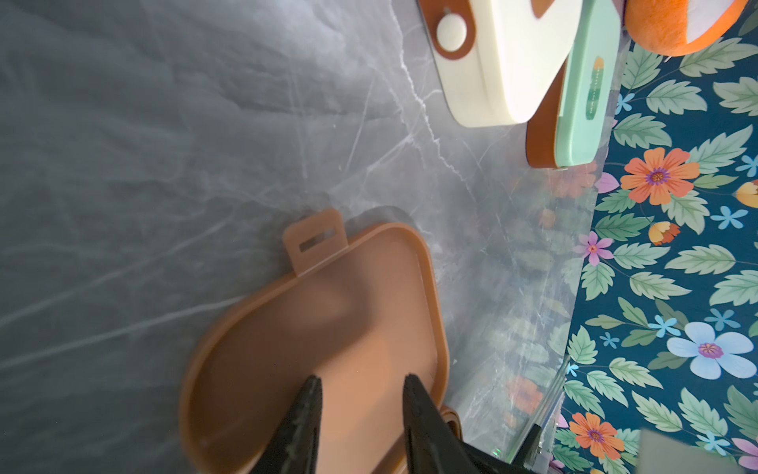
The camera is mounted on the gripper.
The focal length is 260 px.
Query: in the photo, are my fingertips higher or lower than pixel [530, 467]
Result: In the photo, the fingertips appear higher than pixel [530, 467].
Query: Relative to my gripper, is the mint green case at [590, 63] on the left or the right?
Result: For the mint green case, it's right.
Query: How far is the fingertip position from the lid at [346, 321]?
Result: I'd put it at 23mm.
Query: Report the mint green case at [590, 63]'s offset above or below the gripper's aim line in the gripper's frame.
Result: Go 106mm up.
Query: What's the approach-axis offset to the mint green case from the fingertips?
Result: About 146mm.
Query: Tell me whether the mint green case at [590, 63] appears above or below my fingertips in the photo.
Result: The mint green case at [590, 63] appears above the fingertips in the photo.
